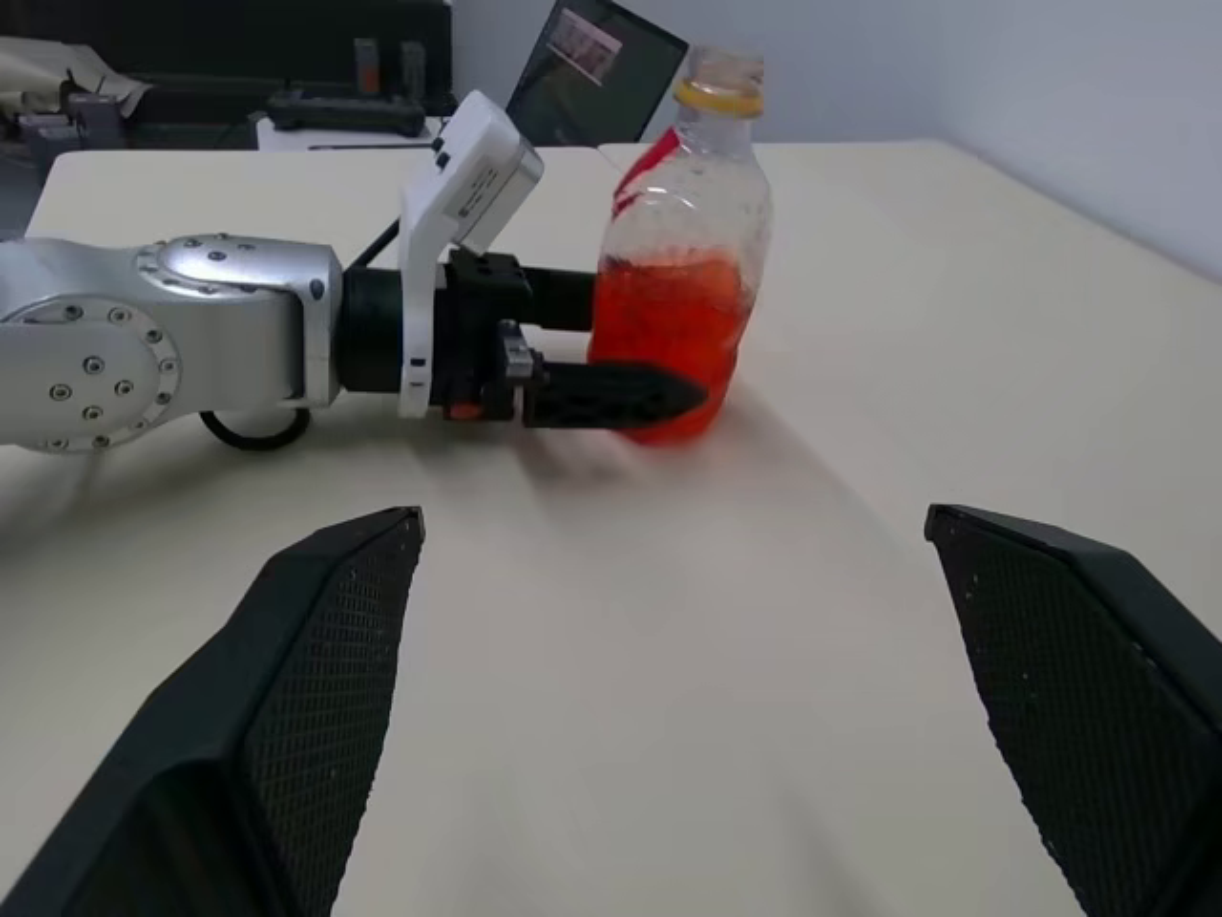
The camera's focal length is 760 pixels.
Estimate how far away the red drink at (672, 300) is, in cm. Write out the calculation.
True size ≈ 16.6 cm
Opposite edges: (640, 442), (729, 55)
Size in pixels = √((729 - 640)² + (442 - 55)²) = 397 px
Distance from the camera = focal length × true size / size in pixels = 760 × 16.6 / 397 = 31.8 cm
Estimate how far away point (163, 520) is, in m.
0.293
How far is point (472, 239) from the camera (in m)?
0.294
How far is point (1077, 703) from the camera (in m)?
0.072
